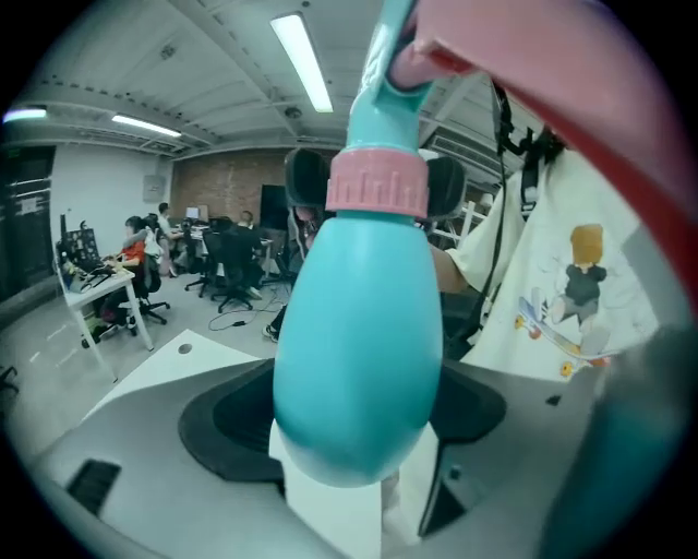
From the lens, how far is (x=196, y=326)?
4.827ft

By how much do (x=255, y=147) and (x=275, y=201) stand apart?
142.2cm

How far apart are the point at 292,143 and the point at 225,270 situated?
261.5 centimetres

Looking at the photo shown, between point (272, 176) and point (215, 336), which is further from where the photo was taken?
point (272, 176)

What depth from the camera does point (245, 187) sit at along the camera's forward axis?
283.0cm

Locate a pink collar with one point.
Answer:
[376, 186]

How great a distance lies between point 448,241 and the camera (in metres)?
2.628

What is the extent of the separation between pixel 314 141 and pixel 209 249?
2.579 meters

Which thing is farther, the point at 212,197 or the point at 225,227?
the point at 212,197

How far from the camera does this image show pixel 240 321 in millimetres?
1786

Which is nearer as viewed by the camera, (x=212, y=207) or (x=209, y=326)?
(x=209, y=326)

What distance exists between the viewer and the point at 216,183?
9.245 feet

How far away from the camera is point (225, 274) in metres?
1.715

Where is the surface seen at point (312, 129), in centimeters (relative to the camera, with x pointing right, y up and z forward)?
(-66.5, 281.0, 239.4)

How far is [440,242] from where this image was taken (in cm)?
267.1

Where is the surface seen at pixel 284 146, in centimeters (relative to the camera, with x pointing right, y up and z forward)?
(-122.6, 255.7, 252.8)

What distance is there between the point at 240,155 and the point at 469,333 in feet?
16.025

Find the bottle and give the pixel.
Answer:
[360, 349]

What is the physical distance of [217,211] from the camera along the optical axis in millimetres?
3001
